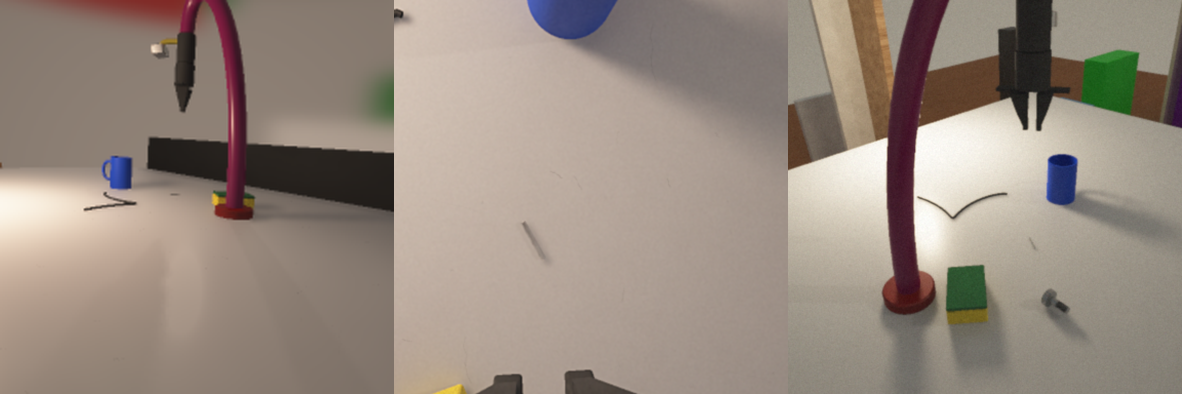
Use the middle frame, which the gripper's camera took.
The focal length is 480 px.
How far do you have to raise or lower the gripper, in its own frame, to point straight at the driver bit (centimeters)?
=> 1.0 cm up
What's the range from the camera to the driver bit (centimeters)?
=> around 39.1 cm
